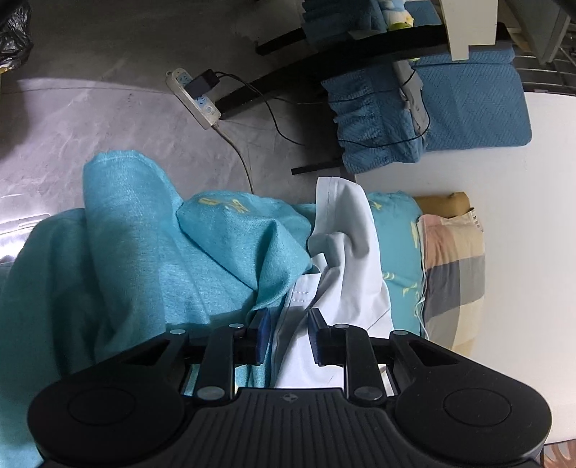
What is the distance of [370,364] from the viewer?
7.5 cm

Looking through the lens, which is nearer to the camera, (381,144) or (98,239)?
(98,239)

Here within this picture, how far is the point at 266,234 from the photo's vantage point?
0.532ft

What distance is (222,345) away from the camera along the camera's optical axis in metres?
0.086

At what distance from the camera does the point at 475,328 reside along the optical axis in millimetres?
848

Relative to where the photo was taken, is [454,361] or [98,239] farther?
[98,239]

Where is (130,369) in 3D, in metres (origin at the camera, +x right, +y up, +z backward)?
(-0.047, -0.035, -0.063)

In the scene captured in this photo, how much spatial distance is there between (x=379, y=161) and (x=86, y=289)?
2.561 ft

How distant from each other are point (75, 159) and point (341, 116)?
0.694m

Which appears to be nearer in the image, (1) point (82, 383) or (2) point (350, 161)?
(1) point (82, 383)

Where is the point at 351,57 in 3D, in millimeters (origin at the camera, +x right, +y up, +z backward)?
(114, 368, -403)

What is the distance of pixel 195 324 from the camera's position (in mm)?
119

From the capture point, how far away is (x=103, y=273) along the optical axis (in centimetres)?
9.8

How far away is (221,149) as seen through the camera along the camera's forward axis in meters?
0.644

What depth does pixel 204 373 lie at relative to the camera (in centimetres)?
6.8

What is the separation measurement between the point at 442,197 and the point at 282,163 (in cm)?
60.5

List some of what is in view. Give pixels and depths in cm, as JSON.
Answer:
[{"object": "power strip", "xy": [194, 97], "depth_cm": 52.3}, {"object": "blue cushioned chair", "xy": [432, 108], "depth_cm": 84.1}]

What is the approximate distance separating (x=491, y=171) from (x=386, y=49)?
80.9 cm
